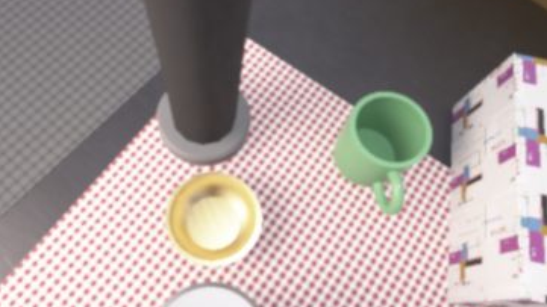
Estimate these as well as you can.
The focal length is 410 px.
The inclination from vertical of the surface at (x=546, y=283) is 90°.
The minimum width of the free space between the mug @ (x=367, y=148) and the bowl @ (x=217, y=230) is 8.9 cm.
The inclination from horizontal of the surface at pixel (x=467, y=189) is 90°.
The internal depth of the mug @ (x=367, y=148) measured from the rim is 5.9 cm.
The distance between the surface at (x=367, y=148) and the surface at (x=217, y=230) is 16.9 cm.
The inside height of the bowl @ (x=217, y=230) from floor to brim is 2.1 cm.
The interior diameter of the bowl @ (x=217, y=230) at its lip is 7.5 cm.
